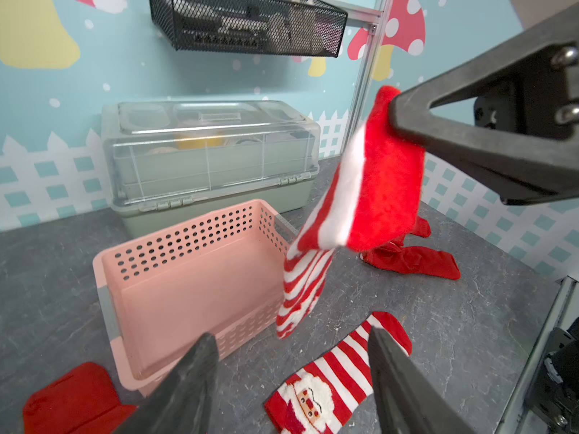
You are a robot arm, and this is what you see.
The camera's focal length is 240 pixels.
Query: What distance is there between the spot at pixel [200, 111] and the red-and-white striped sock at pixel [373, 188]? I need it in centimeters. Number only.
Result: 48.2
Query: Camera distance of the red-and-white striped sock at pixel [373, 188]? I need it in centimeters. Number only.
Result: 9.6
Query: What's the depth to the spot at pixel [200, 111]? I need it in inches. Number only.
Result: 19.1
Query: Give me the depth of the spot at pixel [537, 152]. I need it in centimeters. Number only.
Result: 9.1
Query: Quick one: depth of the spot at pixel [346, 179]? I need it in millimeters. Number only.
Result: 100
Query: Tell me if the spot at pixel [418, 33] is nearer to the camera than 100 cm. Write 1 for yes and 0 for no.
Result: 1
